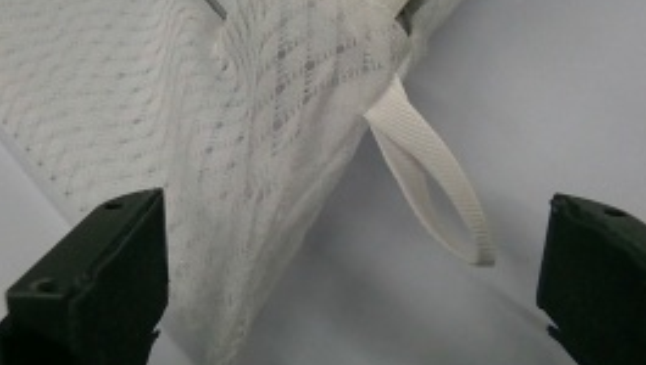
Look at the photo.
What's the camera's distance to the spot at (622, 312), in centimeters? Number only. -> 7
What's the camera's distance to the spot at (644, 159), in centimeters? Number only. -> 13
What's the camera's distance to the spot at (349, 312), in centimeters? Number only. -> 11
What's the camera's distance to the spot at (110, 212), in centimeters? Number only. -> 8
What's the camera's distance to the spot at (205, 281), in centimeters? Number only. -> 10
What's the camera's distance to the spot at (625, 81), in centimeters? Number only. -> 14
